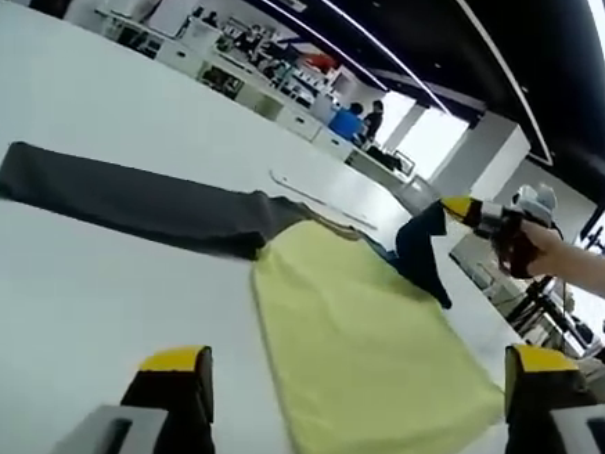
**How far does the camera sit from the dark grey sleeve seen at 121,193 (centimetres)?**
Estimated at 25 cm.

